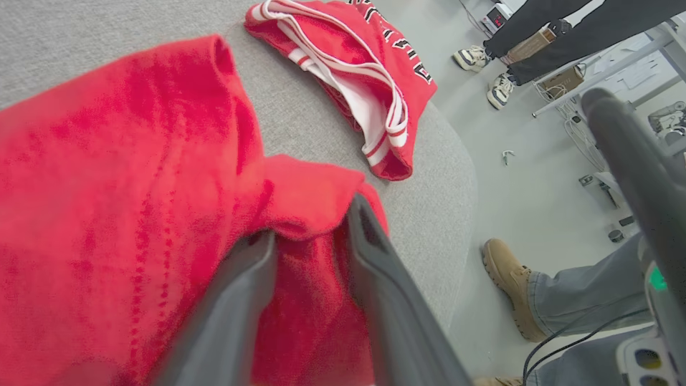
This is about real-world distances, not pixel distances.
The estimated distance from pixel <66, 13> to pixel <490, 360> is 40 inches.
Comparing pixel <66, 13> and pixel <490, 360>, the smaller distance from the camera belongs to pixel <66, 13>.
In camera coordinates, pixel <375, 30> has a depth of 13 inches.
